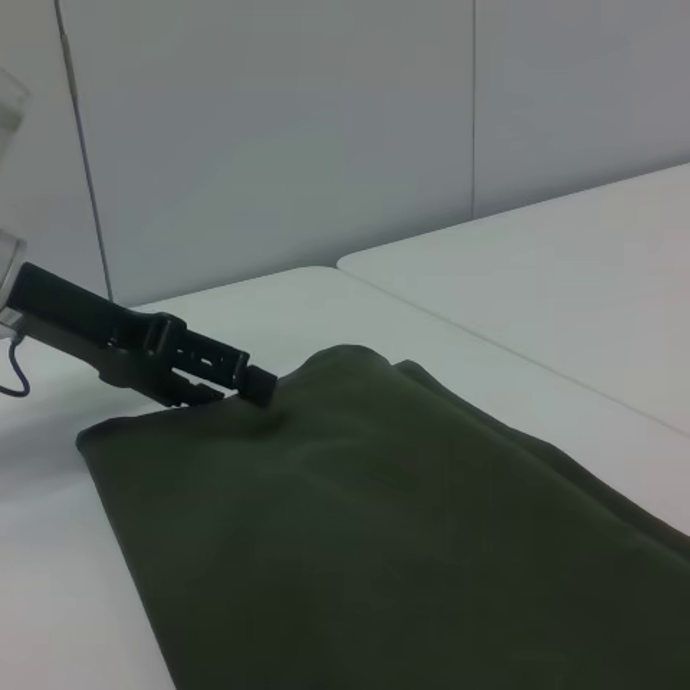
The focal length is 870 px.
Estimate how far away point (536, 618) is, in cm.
35.7
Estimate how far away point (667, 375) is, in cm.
54.0
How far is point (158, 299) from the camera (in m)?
0.778
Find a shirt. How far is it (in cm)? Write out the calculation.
Pixel: (391, 519)
Endpoints: (108, 517), (656, 517)
Size in the image = 656 - 108 = 548 px
True size ≈ 26.8 cm
Depth = focal length × true size / size in the image = 870 × 26.8 / 548 = 42.5 cm
